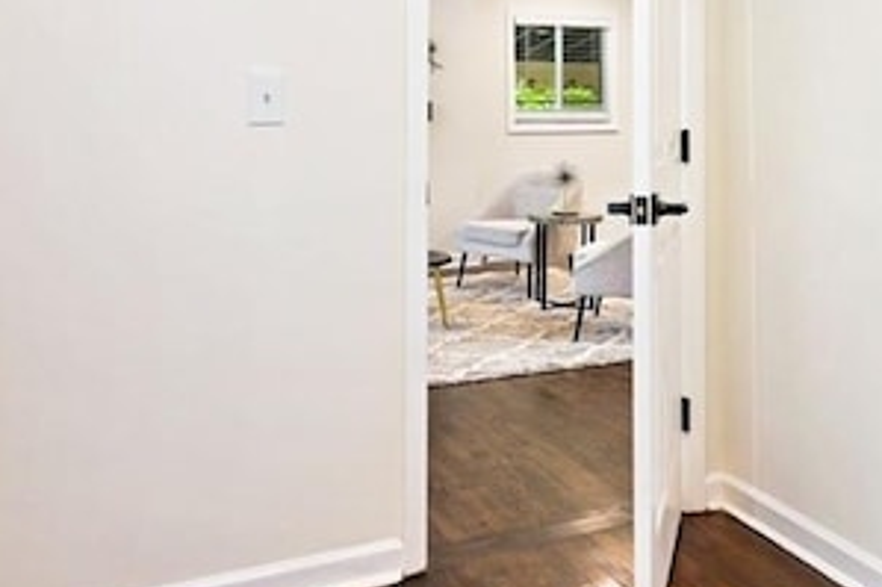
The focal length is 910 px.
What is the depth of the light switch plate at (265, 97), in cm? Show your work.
Edges: (265, 67), (265, 128)
Physical size ≈ 14.0 cm
Apparent size = 128 − 67 = 61 px
Distance from the camera = focal length × physical size / apparent size = 910 × 14.0 / 61 = 208.9 cm
